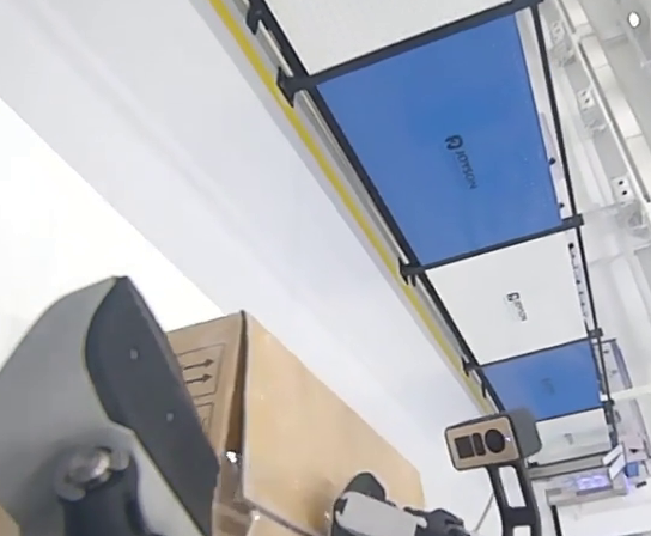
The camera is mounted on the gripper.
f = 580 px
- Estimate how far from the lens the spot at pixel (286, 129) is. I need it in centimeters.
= 252
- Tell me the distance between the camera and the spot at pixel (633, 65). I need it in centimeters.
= 676
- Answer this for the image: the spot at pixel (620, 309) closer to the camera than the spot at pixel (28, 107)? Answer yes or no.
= no
